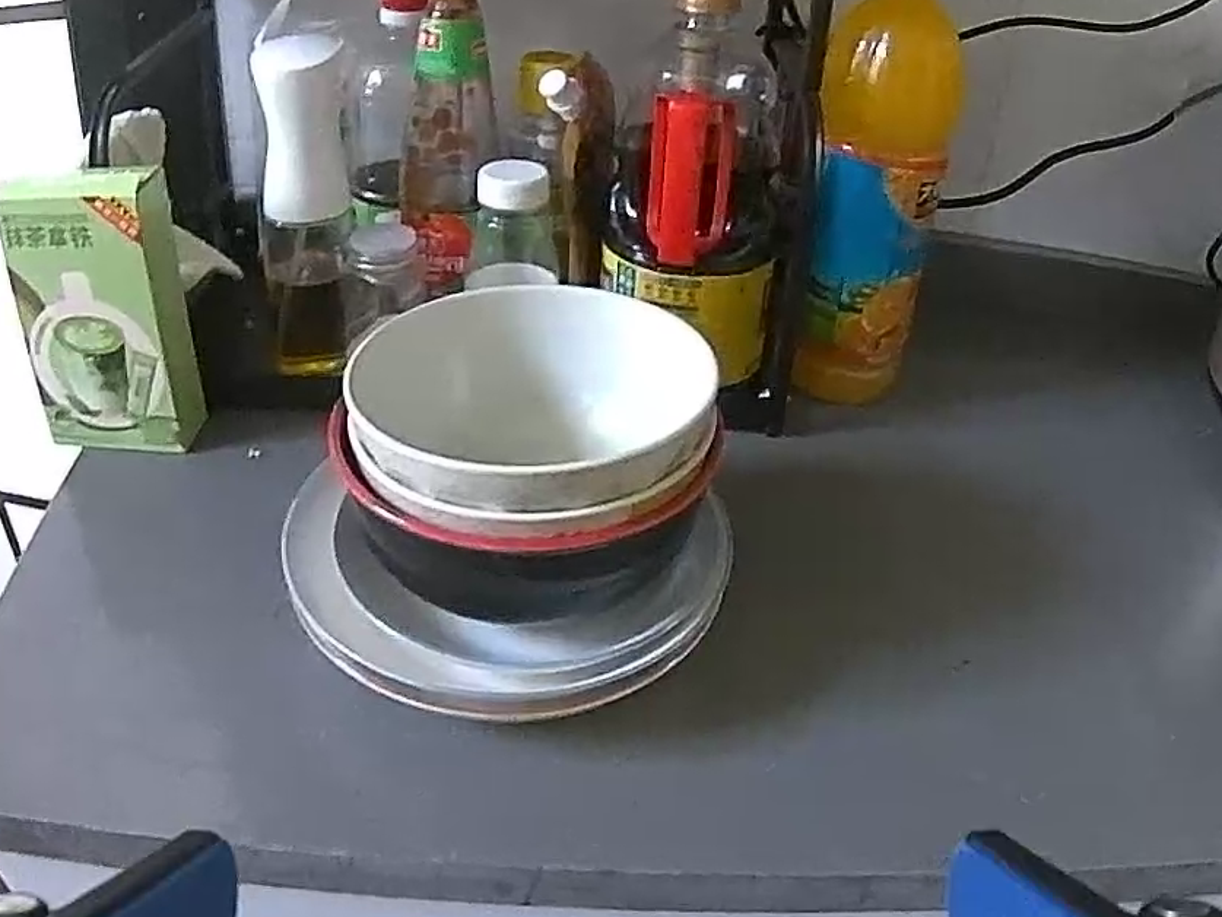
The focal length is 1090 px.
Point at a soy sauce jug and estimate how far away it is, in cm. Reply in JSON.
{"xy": [694, 210], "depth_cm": 55.8}
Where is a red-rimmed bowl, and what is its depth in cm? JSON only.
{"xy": [500, 578], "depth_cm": 43.1}
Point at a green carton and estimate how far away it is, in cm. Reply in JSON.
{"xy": [94, 250], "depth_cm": 51.8}
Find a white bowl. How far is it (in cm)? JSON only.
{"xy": [500, 394], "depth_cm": 50.5}
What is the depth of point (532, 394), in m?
0.508
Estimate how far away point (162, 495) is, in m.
0.584
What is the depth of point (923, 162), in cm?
56.9
